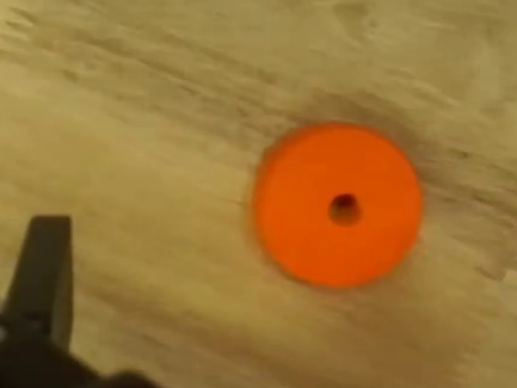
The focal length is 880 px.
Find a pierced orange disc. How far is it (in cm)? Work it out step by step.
Position in the image: (322, 195)
Edges: (251, 197), (422, 212)
Size in the image = sqrt((422 - 251)^2 + (212 - 197)^2) = 172 px
True size: about 3.8 cm
Distance from the camera = focal length * true size / size in the image = 880 * 3.8 / 172 = 19.4 cm
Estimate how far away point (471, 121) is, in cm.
20.1
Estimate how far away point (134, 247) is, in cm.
20.2
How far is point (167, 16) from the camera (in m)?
0.194
